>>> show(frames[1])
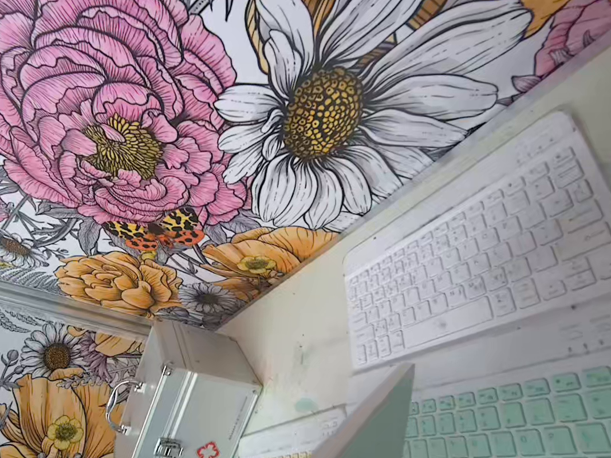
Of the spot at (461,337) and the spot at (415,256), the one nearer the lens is the spot at (461,337).
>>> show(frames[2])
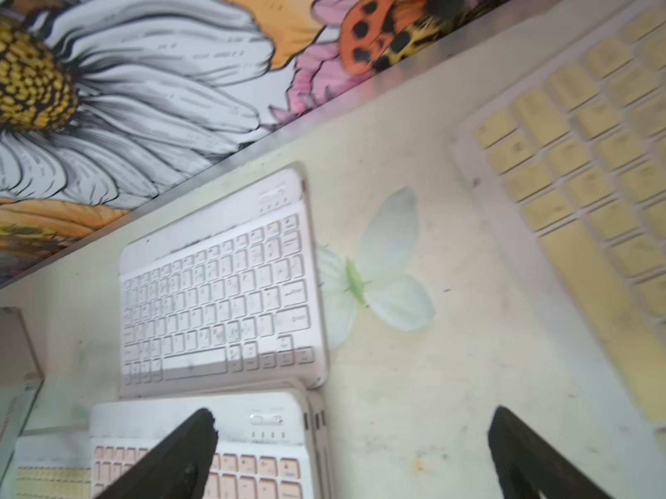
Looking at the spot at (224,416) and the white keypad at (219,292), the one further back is the white keypad at (219,292).
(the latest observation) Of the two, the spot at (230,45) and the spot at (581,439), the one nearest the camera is the spot at (581,439).
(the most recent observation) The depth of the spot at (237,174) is 26.7cm.
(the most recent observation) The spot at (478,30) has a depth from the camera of 17.7cm.
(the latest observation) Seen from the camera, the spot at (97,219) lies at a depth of 37.3cm.
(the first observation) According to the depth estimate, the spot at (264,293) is 70.4cm from the camera.
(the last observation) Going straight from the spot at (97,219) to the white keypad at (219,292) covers 24.3cm.
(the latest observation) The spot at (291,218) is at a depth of 22.0cm.
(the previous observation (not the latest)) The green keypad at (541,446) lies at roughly 28.3cm from the camera.
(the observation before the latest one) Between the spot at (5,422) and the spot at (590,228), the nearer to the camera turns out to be the spot at (590,228).
